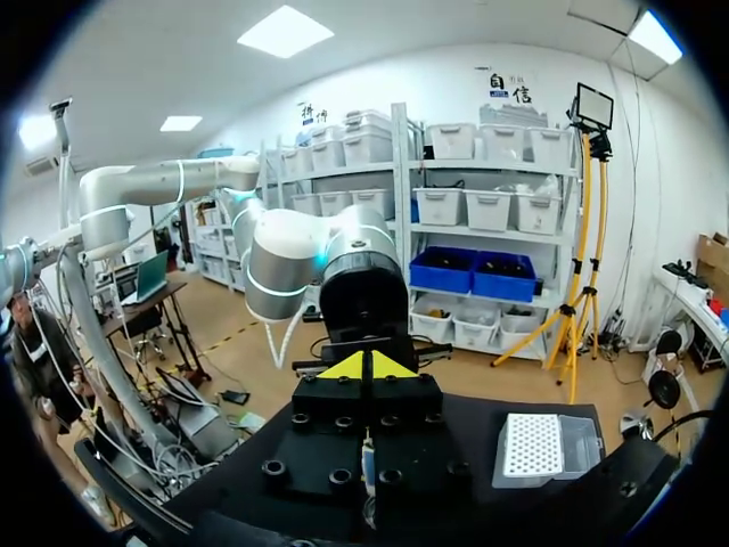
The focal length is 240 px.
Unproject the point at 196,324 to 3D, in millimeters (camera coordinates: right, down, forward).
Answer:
(-1968, 660, 2163)

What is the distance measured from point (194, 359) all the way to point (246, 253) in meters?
1.57

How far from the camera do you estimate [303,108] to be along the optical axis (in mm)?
2278

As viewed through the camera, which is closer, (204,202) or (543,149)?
(543,149)

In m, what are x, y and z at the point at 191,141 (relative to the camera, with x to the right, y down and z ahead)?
(-3.484, -2.440, 3.282)

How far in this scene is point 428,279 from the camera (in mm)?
1545

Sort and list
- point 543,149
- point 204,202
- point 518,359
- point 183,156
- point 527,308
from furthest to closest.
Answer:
point 183,156 → point 204,202 → point 527,308 → point 518,359 → point 543,149

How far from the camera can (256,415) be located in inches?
45.13

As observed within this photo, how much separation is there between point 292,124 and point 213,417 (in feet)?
9.48

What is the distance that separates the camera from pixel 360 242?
28.5 centimetres

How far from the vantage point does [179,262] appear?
4298 mm

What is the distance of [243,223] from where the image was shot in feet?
1.45

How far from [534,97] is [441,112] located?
2.831ft

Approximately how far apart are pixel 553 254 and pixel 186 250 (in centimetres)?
618.0

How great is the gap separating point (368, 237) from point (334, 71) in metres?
2.71

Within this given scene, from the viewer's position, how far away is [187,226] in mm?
4208

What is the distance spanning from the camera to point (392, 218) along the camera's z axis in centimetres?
179.6

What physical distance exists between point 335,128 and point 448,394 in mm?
1904

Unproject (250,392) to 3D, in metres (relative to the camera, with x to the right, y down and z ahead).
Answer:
(-0.814, 0.862, 1.329)

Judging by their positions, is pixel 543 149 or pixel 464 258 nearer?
pixel 543 149

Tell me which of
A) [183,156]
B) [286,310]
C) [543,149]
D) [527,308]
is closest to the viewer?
[286,310]

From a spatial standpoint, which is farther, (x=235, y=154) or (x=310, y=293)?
(x=235, y=154)

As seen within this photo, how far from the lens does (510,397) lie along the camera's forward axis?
115.9 centimetres
